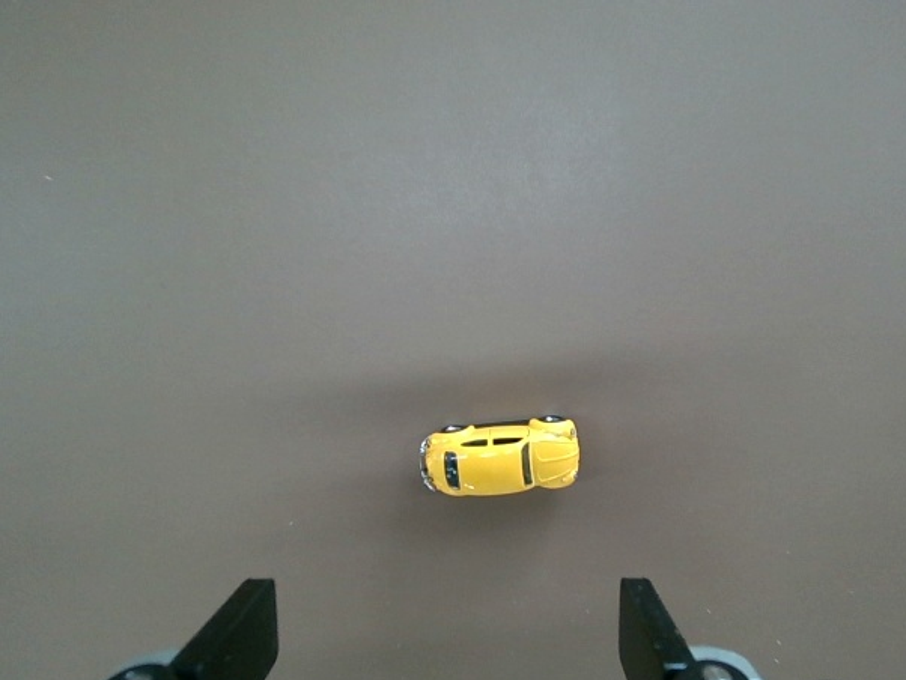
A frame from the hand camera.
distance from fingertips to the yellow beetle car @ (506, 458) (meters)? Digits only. 0.223
